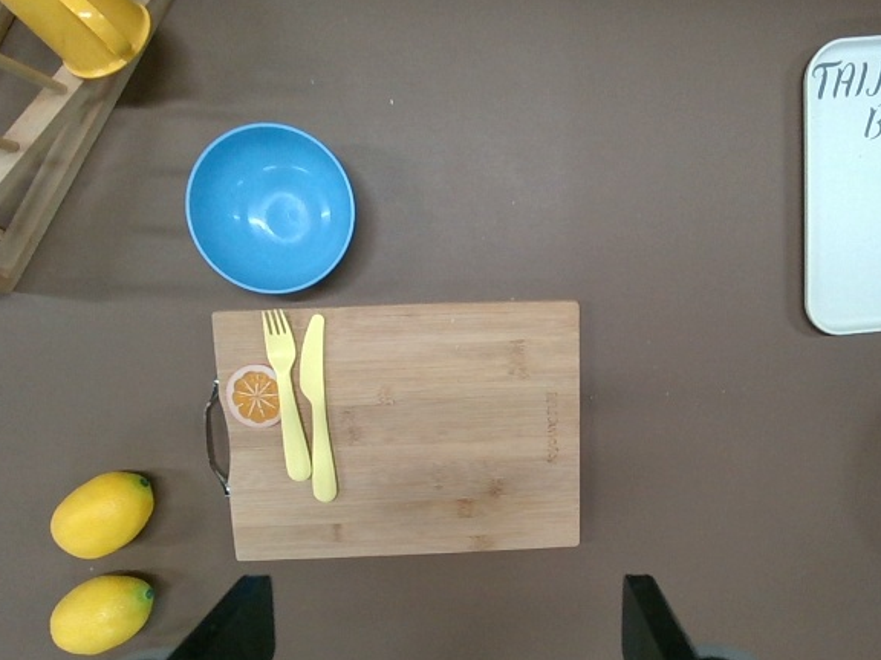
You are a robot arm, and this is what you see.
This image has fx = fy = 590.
If held right in front of the wrist camera, which would block more of the view, the orange at <253, 387> or the blue bowl at <269, 193>?
A: the orange B: the blue bowl
Answer: B
If the camera can't move and both are equally far away, which of the blue bowl at <269, 193> or the orange at <253, 387> would need a more wide-angle setting to fill the picture?
A: the orange B: the blue bowl
Answer: B
